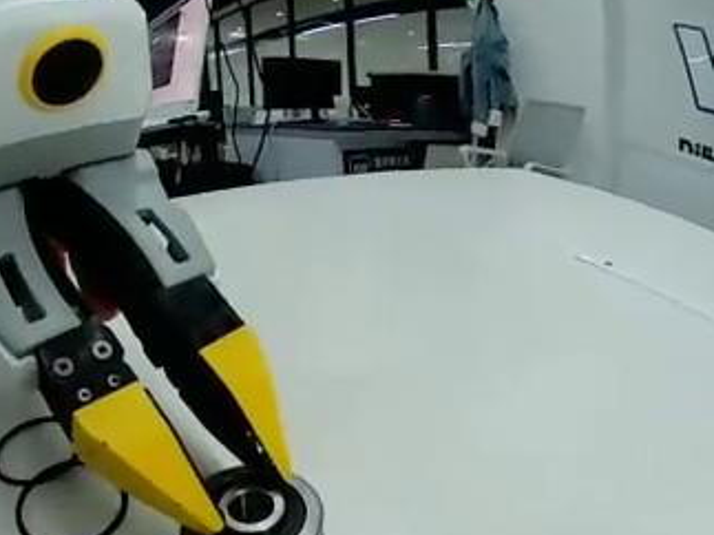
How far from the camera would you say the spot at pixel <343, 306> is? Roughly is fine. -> 292 mm.
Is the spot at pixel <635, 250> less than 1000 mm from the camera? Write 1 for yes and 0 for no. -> 1
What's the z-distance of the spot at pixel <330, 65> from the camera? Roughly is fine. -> 2781 mm.
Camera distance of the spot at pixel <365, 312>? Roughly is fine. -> 286 mm.
